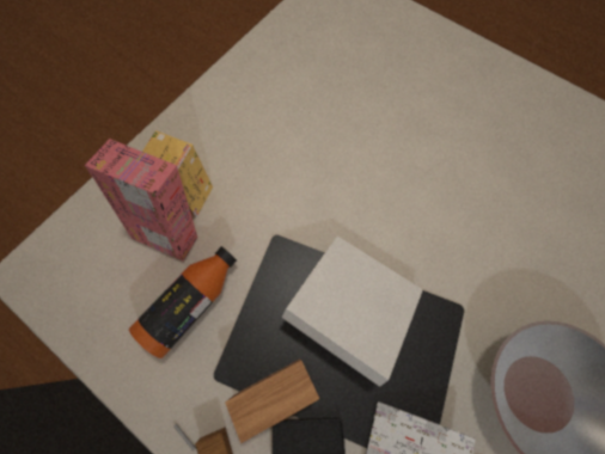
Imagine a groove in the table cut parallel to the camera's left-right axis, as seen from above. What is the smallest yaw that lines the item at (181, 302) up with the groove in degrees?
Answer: 50
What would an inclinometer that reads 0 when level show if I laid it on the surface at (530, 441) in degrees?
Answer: 53
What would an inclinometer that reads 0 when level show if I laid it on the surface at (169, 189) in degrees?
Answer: 90
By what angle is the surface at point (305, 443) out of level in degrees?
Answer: 0
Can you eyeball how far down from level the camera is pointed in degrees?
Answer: 72
